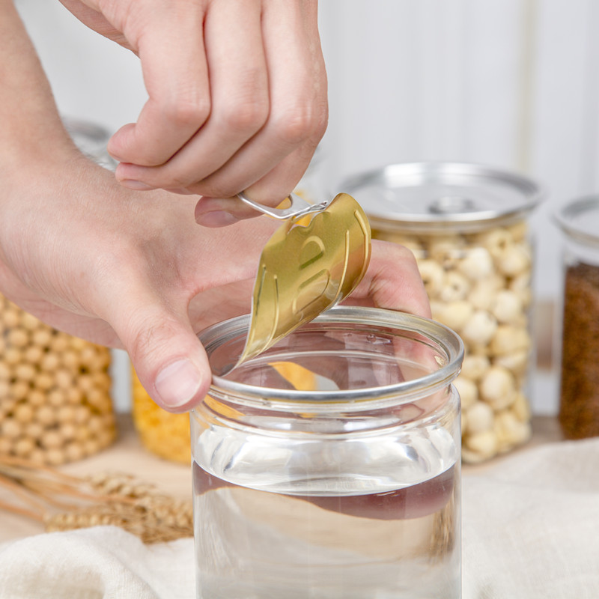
Is the metal can lid at (442, 194) more than 240 mm from where the picture was taken? yes
What distance is the glass jar at (469, 279) from the camera at? roughly 517 mm
Please give distance of the glass jar at (469, 279) from the metal can lid at (442, 194). roughly 49 mm
So how far away from us is point (24, 49) in this picture? roughly 457 mm
distance from camera to point (500, 56)? roughly 673 mm
